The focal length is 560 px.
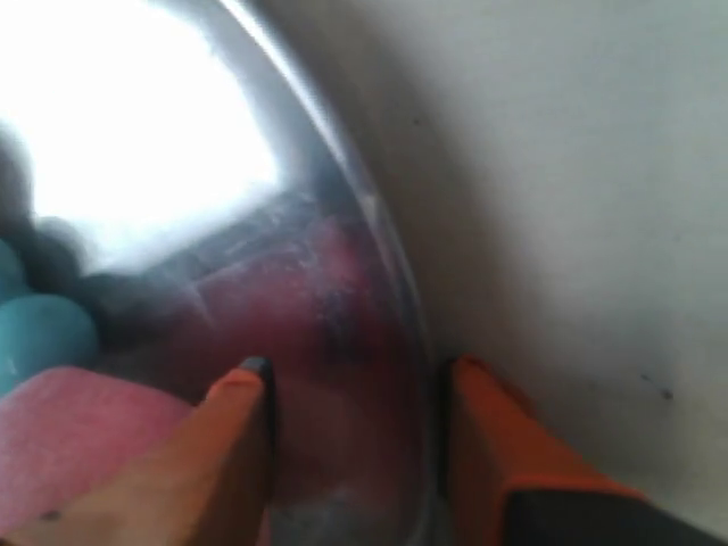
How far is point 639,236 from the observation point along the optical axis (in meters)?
0.090

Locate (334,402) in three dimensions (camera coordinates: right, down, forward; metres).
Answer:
(-0.006, 0.032, 0.118)

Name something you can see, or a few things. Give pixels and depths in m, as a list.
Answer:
- peach (80, 444): 0.104 m

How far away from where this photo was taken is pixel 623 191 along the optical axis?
89mm

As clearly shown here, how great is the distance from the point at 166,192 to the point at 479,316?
0.230ft

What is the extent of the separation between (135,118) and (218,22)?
0.029 metres

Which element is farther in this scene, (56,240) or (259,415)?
(56,240)

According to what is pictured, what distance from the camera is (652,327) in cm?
9.5

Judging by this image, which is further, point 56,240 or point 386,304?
point 56,240

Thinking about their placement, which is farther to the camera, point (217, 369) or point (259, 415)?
point (217, 369)

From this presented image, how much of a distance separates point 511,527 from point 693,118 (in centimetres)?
6.2

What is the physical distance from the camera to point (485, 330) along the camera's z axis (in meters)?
0.107

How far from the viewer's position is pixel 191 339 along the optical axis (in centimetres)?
12.7

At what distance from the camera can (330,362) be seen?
115mm

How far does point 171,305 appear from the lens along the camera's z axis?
0.417 feet

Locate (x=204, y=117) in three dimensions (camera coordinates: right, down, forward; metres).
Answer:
(-0.031, -0.026, 0.111)

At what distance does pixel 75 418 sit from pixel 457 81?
3.69 inches

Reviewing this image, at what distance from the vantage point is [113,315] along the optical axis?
13.4 cm
